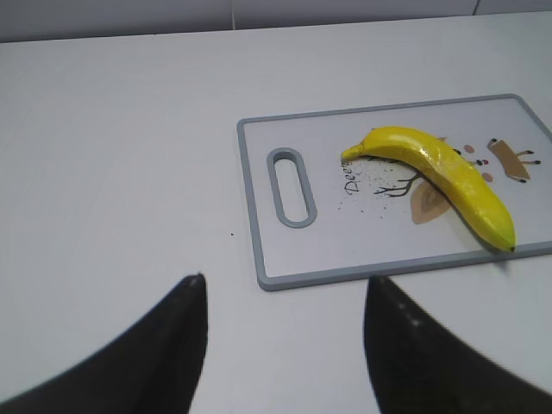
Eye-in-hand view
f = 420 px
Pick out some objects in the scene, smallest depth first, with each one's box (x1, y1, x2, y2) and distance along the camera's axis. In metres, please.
yellow banana: [342, 127, 516, 251], 0.404 m
white cutting board: [238, 95, 552, 290], 0.406 m

